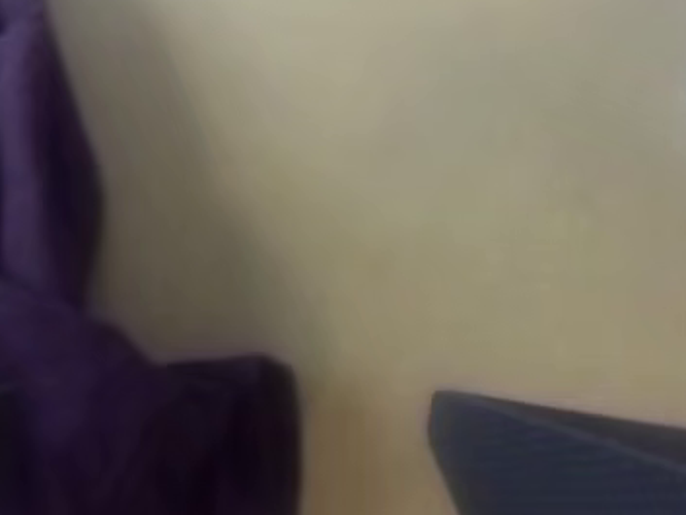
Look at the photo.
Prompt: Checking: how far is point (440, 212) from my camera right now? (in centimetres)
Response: 24.1 centimetres.

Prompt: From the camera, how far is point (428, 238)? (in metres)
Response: 0.237 metres.

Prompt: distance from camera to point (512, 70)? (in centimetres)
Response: 26.8 centimetres.

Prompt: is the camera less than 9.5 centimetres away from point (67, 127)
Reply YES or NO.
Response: NO.

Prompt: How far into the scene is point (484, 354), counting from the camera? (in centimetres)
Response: 22.2 centimetres.

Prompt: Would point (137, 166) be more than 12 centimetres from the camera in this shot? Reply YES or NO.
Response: YES.

